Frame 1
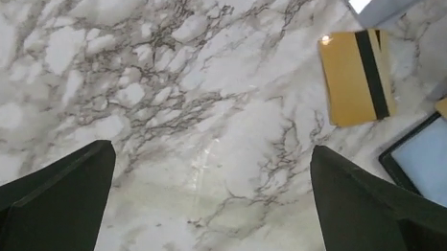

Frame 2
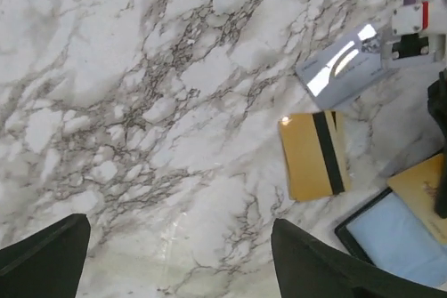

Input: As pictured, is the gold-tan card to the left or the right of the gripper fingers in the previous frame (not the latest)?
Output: right
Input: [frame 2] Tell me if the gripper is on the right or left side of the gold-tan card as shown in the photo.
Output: left
